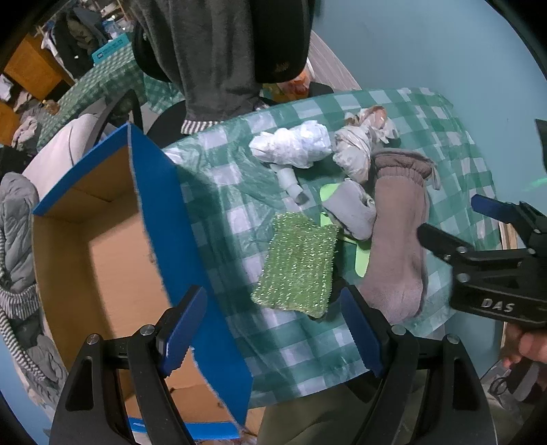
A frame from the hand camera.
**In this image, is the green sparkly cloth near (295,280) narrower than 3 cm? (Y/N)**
N

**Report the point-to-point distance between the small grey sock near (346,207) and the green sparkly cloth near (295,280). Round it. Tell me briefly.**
Around 9 cm.

